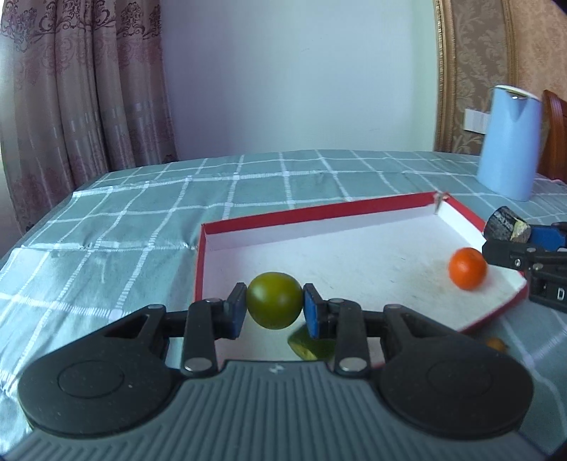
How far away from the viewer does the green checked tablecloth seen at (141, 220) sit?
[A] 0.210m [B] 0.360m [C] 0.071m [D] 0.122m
B
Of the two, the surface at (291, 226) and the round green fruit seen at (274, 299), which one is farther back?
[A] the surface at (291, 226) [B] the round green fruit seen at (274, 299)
A
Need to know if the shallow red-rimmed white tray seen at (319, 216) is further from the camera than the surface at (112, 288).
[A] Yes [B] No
A
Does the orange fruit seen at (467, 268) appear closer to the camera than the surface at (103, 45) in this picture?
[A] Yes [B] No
A
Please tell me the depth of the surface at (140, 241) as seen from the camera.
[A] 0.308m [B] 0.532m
A
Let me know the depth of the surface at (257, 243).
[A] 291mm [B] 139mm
A
